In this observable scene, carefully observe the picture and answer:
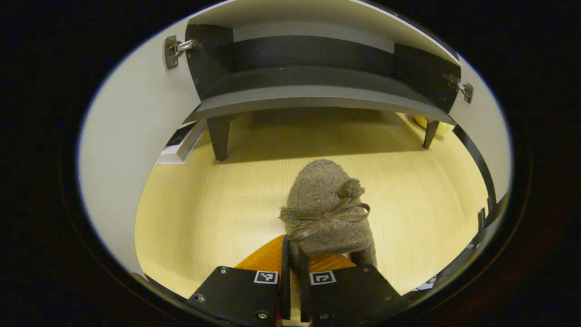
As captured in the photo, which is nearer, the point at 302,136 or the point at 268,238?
the point at 268,238

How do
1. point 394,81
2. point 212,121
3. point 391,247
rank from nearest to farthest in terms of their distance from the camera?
point 391,247 → point 212,121 → point 394,81

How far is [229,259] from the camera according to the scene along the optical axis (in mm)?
134

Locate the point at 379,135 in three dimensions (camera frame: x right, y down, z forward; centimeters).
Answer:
(19.2, -7.4, 26.4)

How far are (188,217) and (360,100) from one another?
0.987ft

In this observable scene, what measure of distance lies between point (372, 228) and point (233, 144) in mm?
283

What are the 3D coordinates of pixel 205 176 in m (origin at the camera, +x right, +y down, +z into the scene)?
(-0.145, 0.021, 0.218)

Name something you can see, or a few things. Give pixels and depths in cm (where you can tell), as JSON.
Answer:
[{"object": "shoe cabinet", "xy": [317, 97], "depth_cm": 14.1}, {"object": "fuzzy brown shoe", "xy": [329, 213]}, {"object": "pale wooden floor", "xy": [204, 213], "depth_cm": 17.5}]

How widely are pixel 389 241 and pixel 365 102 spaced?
20.6 centimetres

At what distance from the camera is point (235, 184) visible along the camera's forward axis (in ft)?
0.68

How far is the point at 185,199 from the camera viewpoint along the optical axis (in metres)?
0.19

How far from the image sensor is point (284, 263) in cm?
8.1

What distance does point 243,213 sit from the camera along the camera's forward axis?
17.7cm

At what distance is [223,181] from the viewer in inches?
8.30

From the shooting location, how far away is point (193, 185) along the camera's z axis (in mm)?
207

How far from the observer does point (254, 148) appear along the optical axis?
252mm

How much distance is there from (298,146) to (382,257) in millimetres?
240

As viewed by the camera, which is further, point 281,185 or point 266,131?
point 266,131
